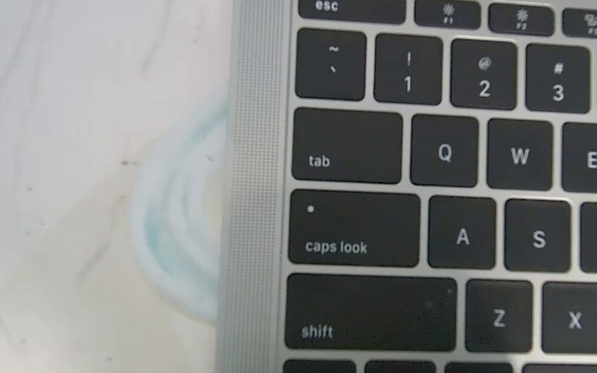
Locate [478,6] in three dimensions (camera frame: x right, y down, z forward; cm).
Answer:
(4.6, -4.3, 9.9)

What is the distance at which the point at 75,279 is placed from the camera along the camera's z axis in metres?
0.107

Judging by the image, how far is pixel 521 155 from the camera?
9.3 centimetres

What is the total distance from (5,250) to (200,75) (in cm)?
6.0

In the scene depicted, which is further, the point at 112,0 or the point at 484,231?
the point at 112,0

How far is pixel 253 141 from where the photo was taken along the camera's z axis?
0.100 metres

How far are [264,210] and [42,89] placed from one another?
0.203ft

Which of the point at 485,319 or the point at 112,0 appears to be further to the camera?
the point at 112,0

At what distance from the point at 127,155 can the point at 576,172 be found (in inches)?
4.38

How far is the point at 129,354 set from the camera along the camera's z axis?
0.104 metres

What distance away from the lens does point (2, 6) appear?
0.116 m

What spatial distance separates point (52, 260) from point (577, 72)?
0.137 meters

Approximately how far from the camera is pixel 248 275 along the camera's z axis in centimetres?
9.7

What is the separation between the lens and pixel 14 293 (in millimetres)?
109

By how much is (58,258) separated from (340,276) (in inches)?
2.65

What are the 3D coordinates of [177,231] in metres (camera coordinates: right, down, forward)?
(-0.028, 0.011, 0.106)

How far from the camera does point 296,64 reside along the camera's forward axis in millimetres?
102

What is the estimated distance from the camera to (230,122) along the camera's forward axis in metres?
0.101

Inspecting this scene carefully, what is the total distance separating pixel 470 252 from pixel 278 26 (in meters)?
0.070

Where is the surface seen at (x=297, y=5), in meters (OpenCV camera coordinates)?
(0.001, -0.042, 0.104)
